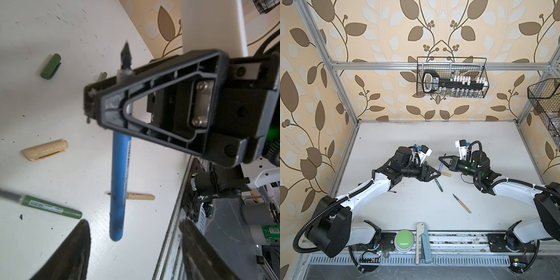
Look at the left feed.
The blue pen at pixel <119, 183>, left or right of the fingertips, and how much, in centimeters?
Left 1.1 centimeters

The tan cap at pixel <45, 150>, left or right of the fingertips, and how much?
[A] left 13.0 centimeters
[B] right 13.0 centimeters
A

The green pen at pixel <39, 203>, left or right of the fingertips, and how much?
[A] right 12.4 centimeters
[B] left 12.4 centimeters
B

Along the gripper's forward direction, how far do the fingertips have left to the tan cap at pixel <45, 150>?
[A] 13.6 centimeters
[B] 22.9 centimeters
A

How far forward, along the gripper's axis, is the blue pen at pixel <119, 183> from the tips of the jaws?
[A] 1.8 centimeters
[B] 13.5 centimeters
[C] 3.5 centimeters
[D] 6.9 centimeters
A

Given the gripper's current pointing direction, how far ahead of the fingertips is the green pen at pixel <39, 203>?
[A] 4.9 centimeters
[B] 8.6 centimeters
B

